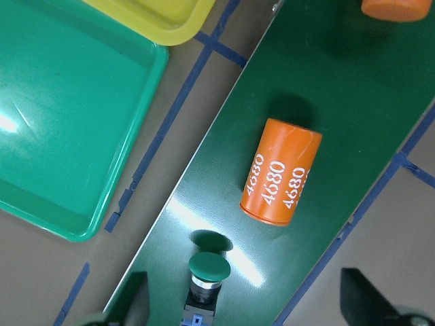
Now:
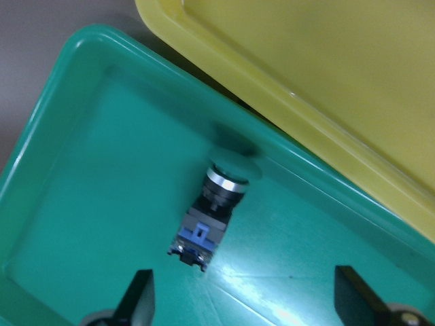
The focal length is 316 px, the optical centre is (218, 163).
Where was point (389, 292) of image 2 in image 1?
[118, 71]
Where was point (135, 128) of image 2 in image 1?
out of view
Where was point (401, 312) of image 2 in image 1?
on the gripper
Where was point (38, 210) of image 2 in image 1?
out of view
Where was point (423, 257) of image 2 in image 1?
[133, 43]
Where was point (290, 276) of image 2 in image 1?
[57, 73]
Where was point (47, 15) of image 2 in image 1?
out of view
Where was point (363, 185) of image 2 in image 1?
out of view
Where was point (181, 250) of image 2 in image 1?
out of view
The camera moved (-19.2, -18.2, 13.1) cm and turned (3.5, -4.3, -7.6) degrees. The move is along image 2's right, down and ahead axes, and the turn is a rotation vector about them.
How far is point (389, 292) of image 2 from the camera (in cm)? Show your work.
Same point in image 1: (118, 71)
Lens distortion: small
Corrected for the turn = (118, 71) rotated by (-3.5, 4.3, 7.6) degrees = (156, 83)
Disparity in x = 156 − 389 = -233 px
Pixels from centre = 156 − 218 = -62 px
Depth = (focal length × move right − pixels from centre × move ahead) ÷ disparity = (316 × (-19.2) − (-62) × 13.1) ÷ (-233) = (-6067.2 − (-812.2)) ÷ (-233) = -5255 ÷ (-233) = 22.6 cm
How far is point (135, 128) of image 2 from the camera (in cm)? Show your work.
Same point in image 1: out of view, so can't triangulate
Estimated depth ≈ 23.8 cm
